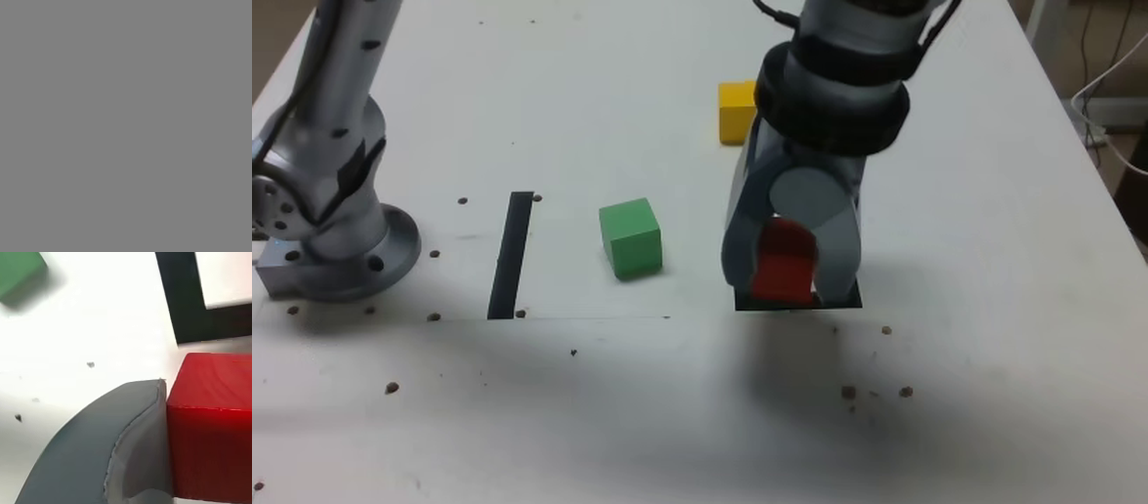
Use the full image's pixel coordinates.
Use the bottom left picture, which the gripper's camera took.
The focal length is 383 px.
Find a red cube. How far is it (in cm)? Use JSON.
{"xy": [231, 427], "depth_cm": 10.9}
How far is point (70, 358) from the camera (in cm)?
21.8
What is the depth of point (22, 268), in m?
0.17
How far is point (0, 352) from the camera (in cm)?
22.8
